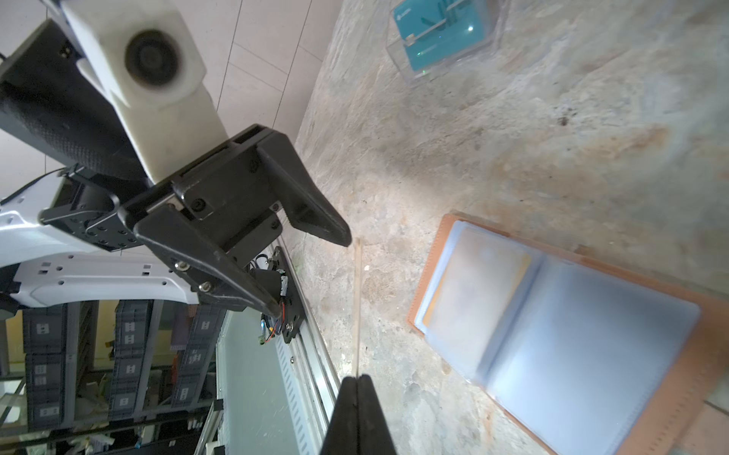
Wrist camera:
**Would a small rightward step of the gripper, as seen by the wrist camera, shrink its side-to-side gap to the card seen at [478, 292]?**
Yes.

**Swinging the camera right or left: which one points it more at the holder seen at [553, 334]?**
Right.

